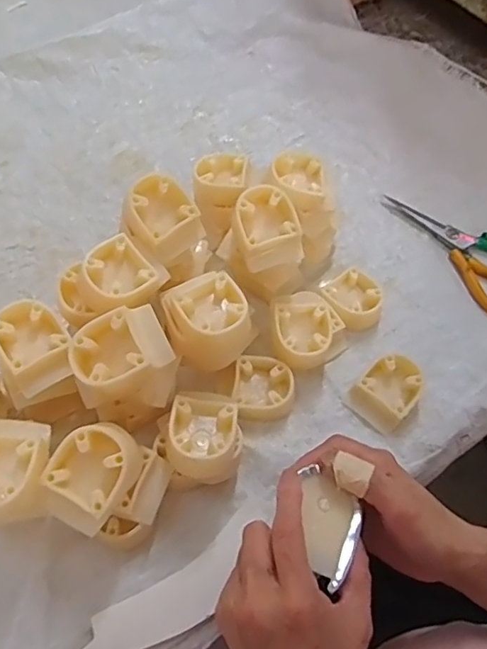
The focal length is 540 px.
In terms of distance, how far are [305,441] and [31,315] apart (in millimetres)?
225

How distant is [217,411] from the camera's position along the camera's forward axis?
38.0 centimetres

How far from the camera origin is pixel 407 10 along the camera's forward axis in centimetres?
74.9

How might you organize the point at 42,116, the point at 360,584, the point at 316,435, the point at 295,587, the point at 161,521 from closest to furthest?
the point at 295,587 < the point at 360,584 < the point at 161,521 < the point at 316,435 < the point at 42,116

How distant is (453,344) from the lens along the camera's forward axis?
48.1 centimetres

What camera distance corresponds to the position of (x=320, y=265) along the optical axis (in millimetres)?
515

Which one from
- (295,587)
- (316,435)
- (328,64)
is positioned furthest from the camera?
(328,64)

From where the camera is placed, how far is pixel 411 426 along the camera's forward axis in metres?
0.445

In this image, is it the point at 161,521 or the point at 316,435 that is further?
the point at 316,435

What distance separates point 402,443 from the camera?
43.8 centimetres

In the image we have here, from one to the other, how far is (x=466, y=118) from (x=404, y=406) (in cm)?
35.5

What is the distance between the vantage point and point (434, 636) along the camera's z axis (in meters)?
0.379

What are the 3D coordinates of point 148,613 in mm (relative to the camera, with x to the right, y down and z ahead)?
(-63, 192, 354)

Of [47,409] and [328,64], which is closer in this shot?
[47,409]

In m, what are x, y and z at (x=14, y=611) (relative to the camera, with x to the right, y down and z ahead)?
(-0.152, 0.190, 0.350)

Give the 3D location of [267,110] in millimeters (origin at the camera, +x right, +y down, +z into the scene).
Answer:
(27, -243, 621)

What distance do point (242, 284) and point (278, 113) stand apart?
0.829 ft

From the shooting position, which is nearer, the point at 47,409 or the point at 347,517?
the point at 347,517

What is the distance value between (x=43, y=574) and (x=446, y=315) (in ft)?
1.276

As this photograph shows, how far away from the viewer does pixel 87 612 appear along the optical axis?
35.4cm

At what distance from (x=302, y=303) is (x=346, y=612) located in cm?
23.6

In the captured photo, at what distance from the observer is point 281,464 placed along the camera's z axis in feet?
1.358

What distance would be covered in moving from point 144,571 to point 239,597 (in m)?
0.095
